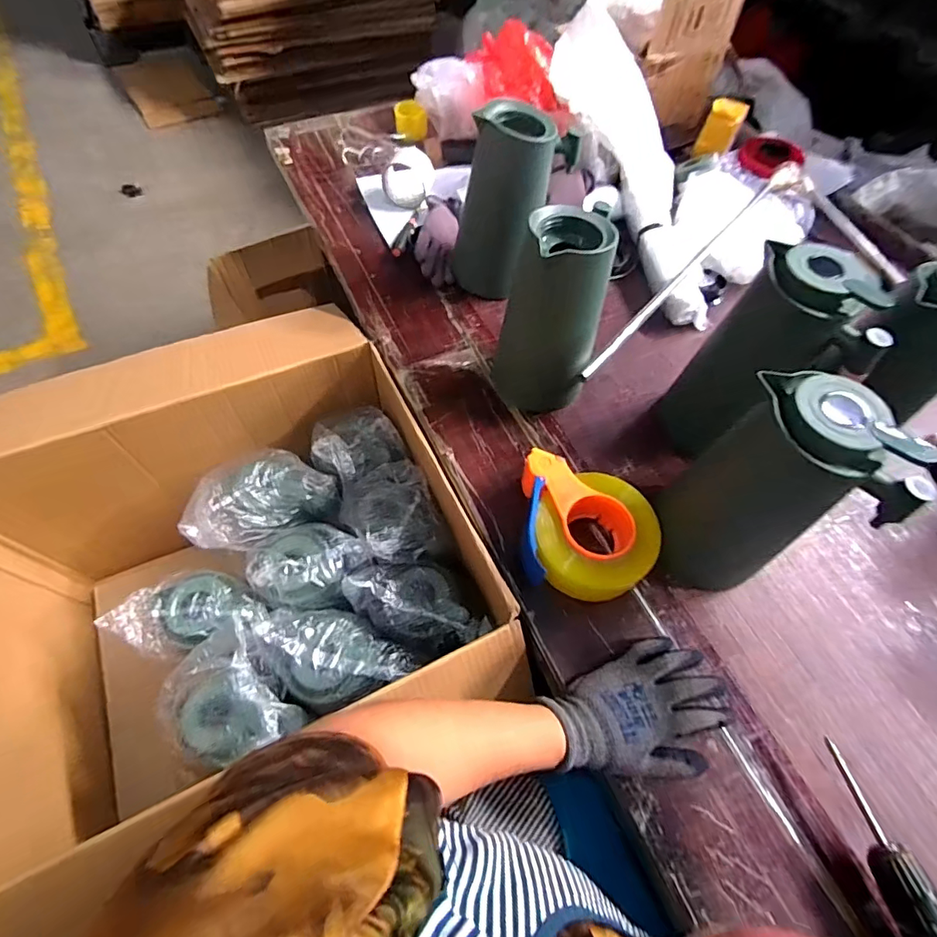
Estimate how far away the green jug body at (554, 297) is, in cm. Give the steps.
Edges: (577, 208), (529, 413)
Real size ≈ 25.8 cm
Size in the image = √((577 - 529)² + (413 - 208)²) = 211 px
Focal length ≈ 490 px
Depth = focal length × real size / size in the image = 490 × 25.8 / 211 = 59.9 cm
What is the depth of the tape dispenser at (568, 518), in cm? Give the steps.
Edges: (533, 448), (632, 588)
Real size ≈ 19.8 cm
Size in the image = √((632 - 533)² + (588 - 448)²) = 171 px
Depth = focal length × real size / size in the image = 490 × 19.8 / 171 = 56.7 cm
